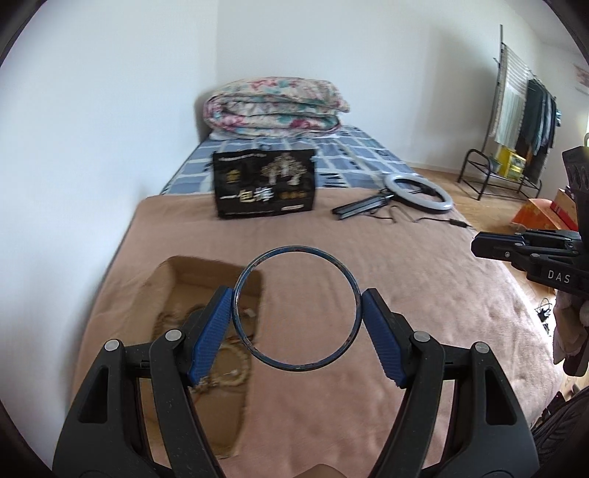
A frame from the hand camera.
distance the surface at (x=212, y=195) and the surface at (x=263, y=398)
About 49.7 cm apart.
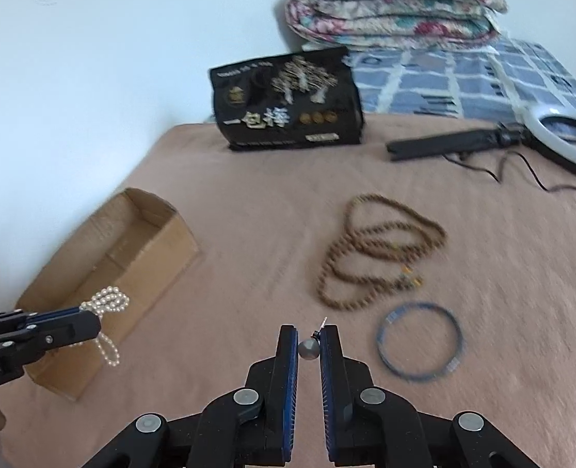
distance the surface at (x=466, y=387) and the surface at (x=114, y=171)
About 69.1 cm apart.
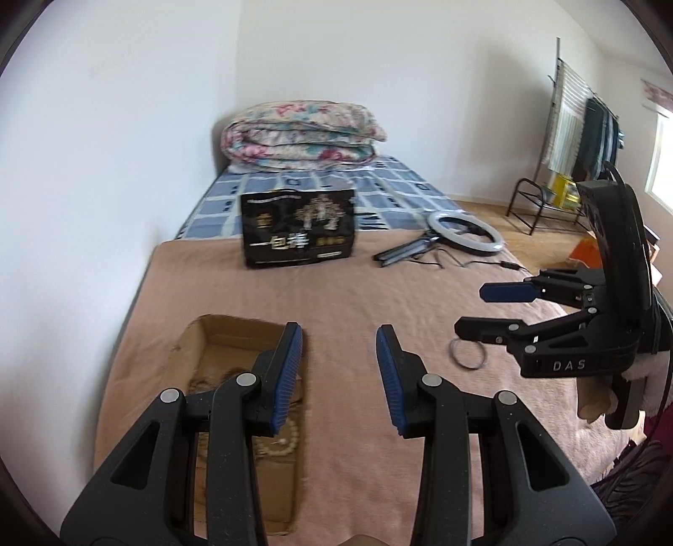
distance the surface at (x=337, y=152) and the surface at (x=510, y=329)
About 113.4 cm apart.
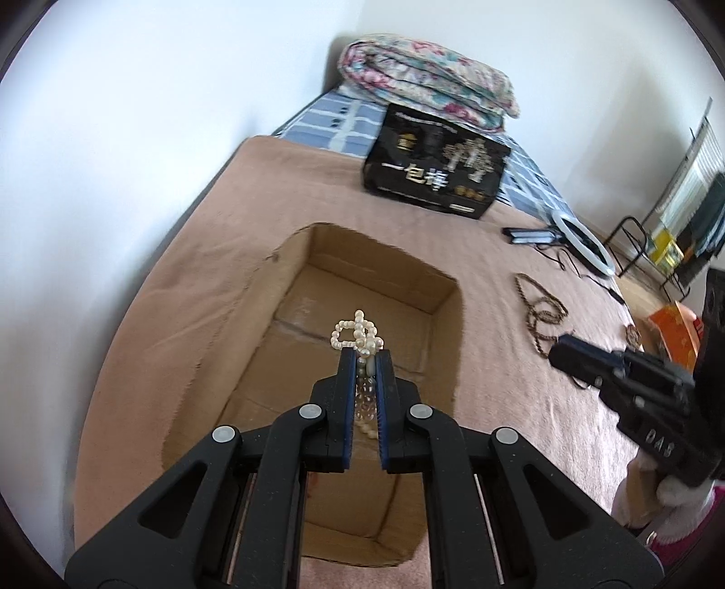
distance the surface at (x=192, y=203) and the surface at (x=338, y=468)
About 40.4 cm apart.
